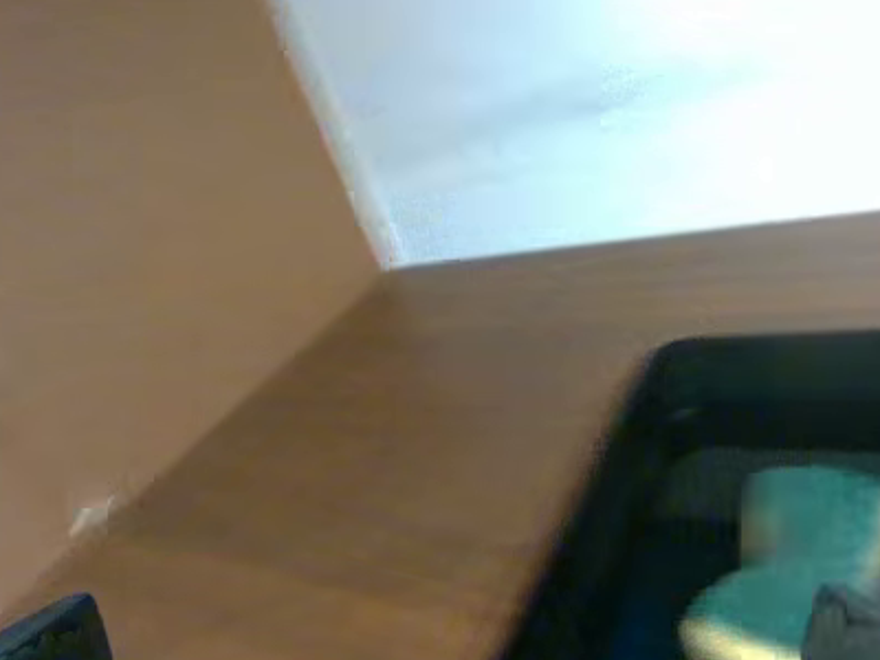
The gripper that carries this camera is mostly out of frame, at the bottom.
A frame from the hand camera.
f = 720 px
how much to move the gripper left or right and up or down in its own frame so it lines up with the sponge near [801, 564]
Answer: 4.8 inches to the right; 4.0 inches down
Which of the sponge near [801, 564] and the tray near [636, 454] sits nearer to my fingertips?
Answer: the sponge
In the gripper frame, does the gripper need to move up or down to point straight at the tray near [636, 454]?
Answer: down
